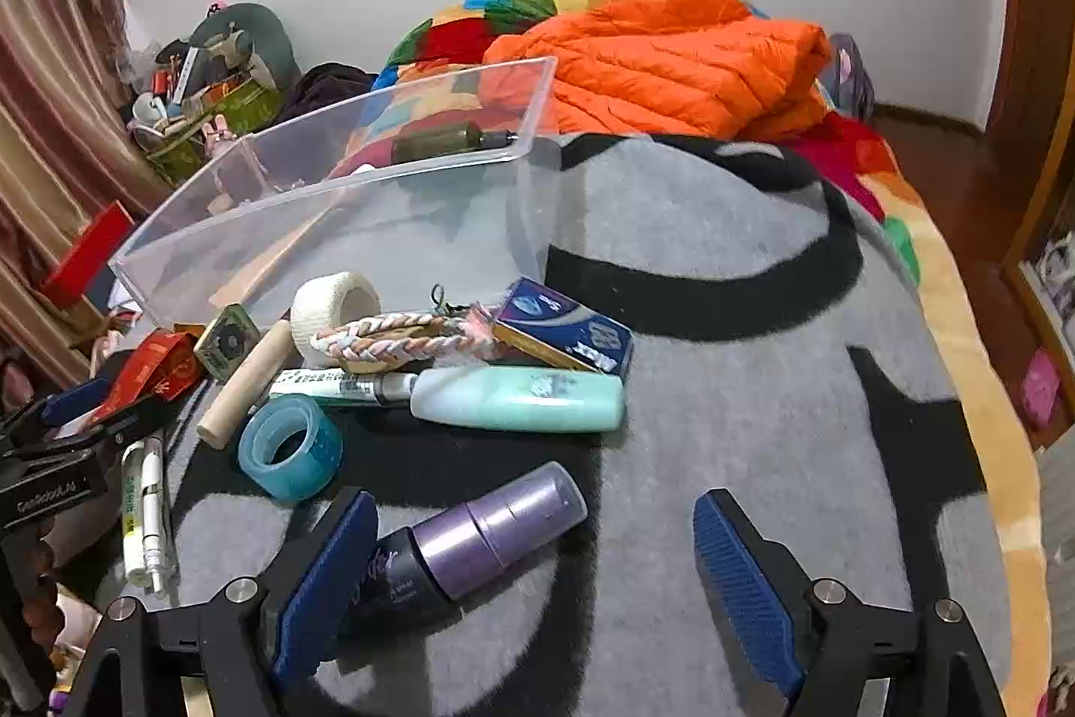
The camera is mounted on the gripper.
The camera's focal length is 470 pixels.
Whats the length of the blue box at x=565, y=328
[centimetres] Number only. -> 4.9
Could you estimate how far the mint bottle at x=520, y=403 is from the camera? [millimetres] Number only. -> 148
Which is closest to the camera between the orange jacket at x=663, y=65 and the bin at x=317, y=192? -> bin
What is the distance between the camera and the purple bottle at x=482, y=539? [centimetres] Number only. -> 11.5
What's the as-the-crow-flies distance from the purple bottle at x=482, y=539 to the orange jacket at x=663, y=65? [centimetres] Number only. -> 51.8
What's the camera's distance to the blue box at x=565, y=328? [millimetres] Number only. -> 164
